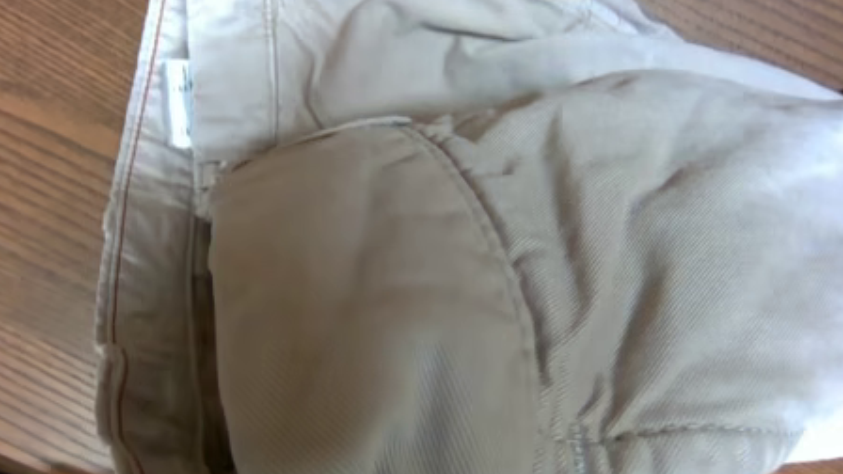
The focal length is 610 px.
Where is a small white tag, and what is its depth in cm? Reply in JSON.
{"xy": [179, 83], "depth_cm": 28.5}
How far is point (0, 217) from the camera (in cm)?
31.0
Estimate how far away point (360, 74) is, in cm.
29.4
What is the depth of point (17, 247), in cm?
31.4
